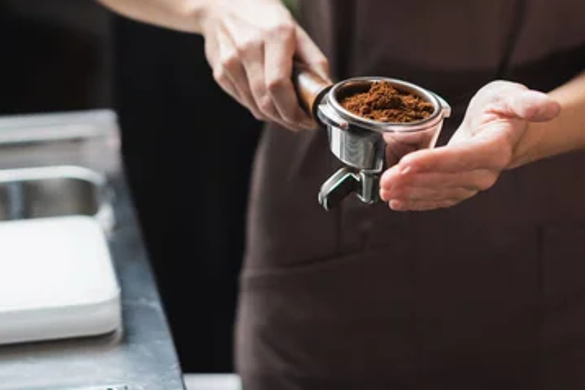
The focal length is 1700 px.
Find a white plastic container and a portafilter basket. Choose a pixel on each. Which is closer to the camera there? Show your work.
White plastic container: pixel (7, 284), depth ≈ 114.1 cm
Portafilter basket: pixel (365, 134), depth ≈ 99.6 cm
Depths: 99.6 < 114.1
Closer to the camera: portafilter basket
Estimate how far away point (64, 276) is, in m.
1.15
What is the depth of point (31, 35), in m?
1.65
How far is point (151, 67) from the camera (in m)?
1.65
